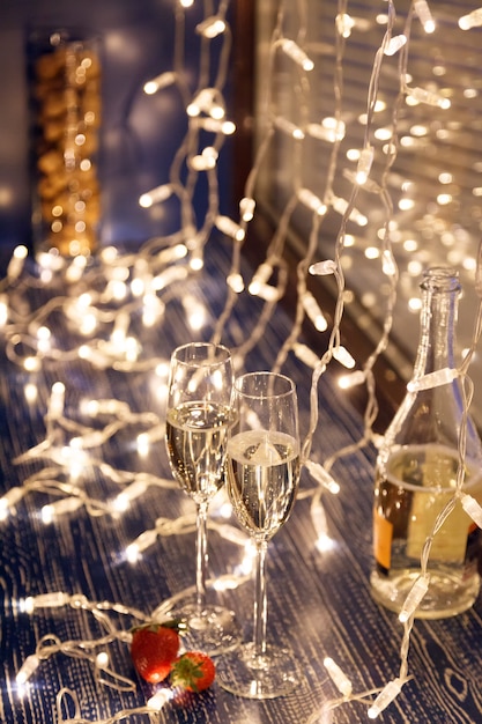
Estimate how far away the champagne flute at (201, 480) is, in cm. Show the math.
Endpoints: (197, 343), (205, 651)
Actual size ≈ 21.9 cm
Size in the image = sqrt((205 - 197)^2 + (651 - 343)^2) = 308 px
Focal length ≈ 1720 px
Depth = focal length * actual size / size in the image = 1720 * 21.9 / 308 = 122.3 cm
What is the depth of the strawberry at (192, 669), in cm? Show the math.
Endpoints: (170, 673), (215, 673)
Actual size ≈ 3.2 cm
Size in the image = 215 - 170 = 45 px
Depth = focal length * actual size / size in the image = 1720 * 3.2 / 45 = 122.3 cm
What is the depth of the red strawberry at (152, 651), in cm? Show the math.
Endpoints: (155, 624), (155, 685)
Actual size ≈ 4.3 cm
Size in the image = 685 - 624 = 61 px
Depth = focal length * actual size / size in the image = 1720 * 4.3 / 61 = 121.2 cm
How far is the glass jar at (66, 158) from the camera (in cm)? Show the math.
Endpoints: (66, 40), (66, 256)
Actual size ≈ 26.0 cm
Size in the image = 256 - 40 = 216 px
Depth = focal length * actual size / size in the image = 1720 * 26.0 / 216 = 207.0 cm
